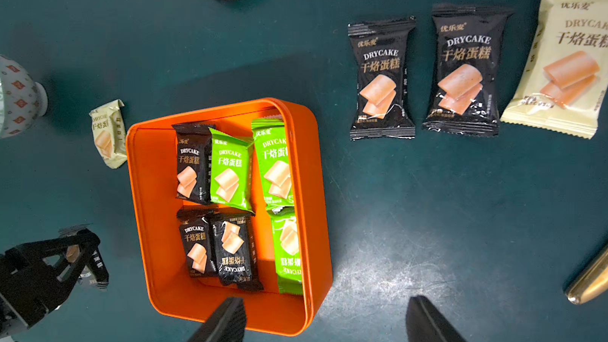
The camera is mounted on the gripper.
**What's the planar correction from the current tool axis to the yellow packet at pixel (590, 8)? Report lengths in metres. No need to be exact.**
0.17 m to the right, 0.10 m up

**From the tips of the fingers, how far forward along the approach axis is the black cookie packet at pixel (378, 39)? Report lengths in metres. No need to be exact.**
0.17 m

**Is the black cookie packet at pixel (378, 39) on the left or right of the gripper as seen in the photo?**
right

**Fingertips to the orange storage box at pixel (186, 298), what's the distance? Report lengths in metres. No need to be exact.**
0.25 m

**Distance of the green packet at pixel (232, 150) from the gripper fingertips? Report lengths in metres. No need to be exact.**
0.21 m

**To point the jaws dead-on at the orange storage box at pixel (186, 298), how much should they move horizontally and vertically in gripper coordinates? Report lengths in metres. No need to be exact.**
0.15 m to the left, 0.16 m down

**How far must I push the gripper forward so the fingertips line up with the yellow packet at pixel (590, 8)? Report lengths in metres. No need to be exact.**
0.13 m

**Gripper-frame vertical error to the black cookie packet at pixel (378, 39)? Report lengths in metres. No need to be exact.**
0.08 m up

